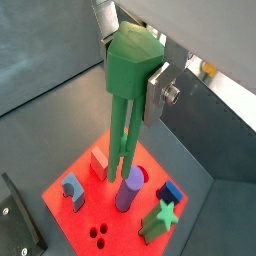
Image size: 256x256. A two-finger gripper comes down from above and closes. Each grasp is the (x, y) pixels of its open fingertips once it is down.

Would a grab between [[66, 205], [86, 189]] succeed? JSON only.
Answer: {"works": true}

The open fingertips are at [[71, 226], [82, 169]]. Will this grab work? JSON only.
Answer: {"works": true}

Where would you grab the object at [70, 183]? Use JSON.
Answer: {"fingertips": [[66, 202], [83, 184]]}

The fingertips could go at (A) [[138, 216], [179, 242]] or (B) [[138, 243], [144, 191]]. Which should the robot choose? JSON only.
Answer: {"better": "A", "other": "slips"}

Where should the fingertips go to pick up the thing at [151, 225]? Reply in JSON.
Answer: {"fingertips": [[150, 199], [168, 241]]}

